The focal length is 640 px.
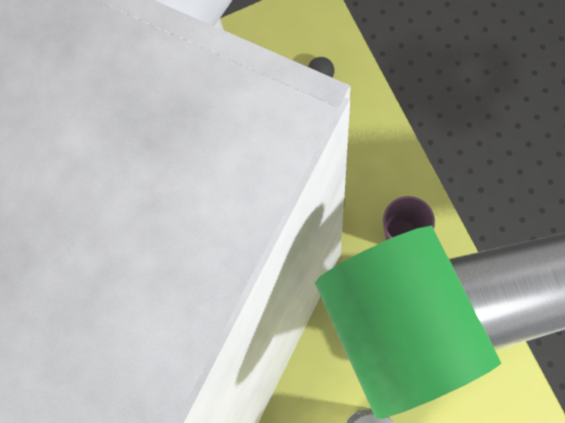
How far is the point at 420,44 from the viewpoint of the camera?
5.675ft

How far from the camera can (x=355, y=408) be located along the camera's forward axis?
2.747ft

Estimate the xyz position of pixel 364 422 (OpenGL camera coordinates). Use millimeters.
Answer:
(89, -229, -696)

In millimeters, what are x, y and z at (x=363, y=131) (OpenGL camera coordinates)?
(117, 116, -926)

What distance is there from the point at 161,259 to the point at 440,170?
137.3 cm

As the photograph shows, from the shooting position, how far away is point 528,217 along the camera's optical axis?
1.596 m

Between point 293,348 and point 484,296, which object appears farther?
point 293,348

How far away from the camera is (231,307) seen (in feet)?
1.153

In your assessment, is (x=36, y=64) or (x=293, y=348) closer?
(x=36, y=64)

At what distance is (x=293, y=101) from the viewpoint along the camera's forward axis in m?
0.377

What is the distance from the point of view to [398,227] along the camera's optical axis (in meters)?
0.885

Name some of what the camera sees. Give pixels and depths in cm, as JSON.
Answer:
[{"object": "cup", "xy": [406, 216], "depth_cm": 86.8}]

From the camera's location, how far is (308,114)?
1.228ft

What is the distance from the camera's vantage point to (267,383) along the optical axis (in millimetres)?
709

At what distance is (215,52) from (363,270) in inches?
6.22

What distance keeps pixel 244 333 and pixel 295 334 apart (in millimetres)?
383

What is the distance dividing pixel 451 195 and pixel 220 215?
134.5 cm

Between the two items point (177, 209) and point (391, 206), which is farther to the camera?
point (391, 206)
